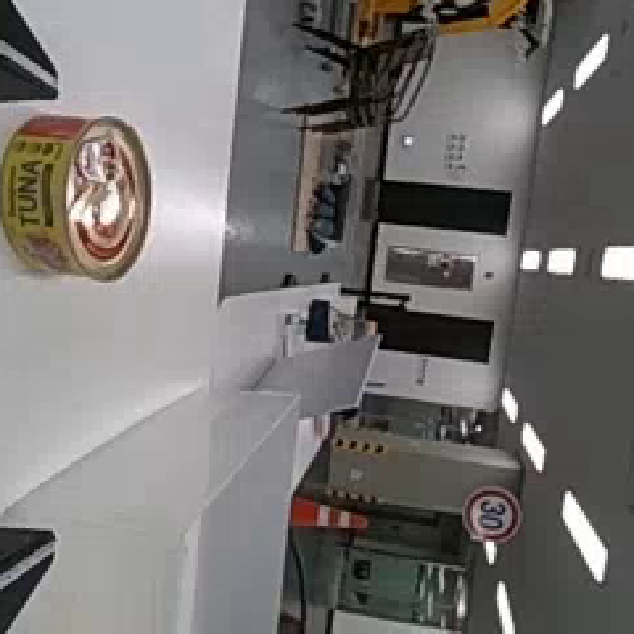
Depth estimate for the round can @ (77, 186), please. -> Close to 246 mm.
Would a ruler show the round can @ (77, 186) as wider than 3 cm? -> yes
